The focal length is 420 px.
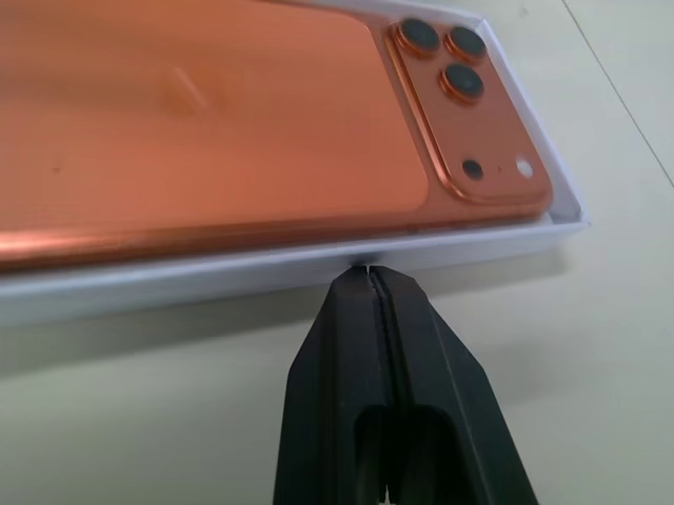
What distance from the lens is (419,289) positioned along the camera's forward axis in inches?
3.08

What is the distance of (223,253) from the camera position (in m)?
0.08

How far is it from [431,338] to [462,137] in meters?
0.07

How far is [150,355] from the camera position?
95 mm

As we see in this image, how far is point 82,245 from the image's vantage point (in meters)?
0.07

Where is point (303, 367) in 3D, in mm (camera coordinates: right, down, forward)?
(-4, 18, 65)

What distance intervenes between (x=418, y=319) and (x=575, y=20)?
25.7cm

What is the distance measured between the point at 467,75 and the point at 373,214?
6.9 centimetres

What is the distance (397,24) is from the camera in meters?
0.14

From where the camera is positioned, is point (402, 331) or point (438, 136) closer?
point (402, 331)

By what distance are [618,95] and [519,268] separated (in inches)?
5.88

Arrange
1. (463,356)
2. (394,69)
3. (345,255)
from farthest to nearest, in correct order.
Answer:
(394,69)
(345,255)
(463,356)

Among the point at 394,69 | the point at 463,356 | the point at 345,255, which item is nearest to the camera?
the point at 463,356

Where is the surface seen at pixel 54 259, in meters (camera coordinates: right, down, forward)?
(-0.048, 0.001, 0.072)

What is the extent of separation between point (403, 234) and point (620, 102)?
195 mm

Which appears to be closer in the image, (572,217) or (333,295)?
(333,295)

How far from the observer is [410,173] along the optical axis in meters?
0.11

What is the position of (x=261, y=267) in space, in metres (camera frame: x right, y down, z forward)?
(-0.015, 0.003, 0.088)

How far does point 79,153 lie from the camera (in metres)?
0.08

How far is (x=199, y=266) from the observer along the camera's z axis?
0.08 metres

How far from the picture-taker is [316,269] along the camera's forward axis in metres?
0.10

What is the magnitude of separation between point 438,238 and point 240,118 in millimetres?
56

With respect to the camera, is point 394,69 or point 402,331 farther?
point 394,69
